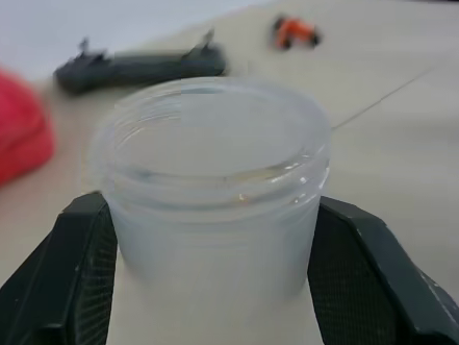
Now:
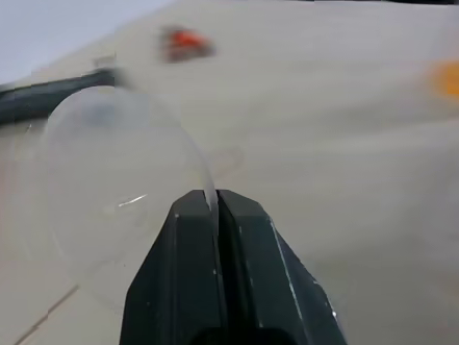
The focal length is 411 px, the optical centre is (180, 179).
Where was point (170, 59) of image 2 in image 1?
[276, 46]
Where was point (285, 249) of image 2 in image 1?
on the gripper
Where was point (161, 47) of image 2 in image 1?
[268, 34]
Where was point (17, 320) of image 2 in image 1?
hidden
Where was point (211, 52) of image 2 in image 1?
[322, 43]
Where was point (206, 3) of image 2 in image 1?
out of view
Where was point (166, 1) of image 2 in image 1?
out of view
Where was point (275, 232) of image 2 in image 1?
on the gripper
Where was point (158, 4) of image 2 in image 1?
out of view
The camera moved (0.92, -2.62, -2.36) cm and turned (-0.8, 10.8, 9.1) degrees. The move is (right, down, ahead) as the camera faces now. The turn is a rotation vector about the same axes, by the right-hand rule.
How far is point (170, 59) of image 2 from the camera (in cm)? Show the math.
Same point in image 1: (276, 46)
Lens distortion: small
Without the rotation = (276, 46) rotated by (0.8, -10.8, -9.1) degrees = (175, 35)
Disparity in y = 35 - 59 = -24 px
Pixels from centre = 35 - 179 = -144 px
Depth = (focal length * move down - pixels from centre * move ahead) / disparity = (411 * (-2.62) - (-144) * (-2.36)) / (-24) = (-1076.82 - 339.84) / (-24) = -1416.66 / (-24) = 59.0 cm
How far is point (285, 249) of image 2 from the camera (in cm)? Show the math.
Same point in image 1: it moves with the camera, so can't triangulate
Estimated depth ~ 7.1 cm
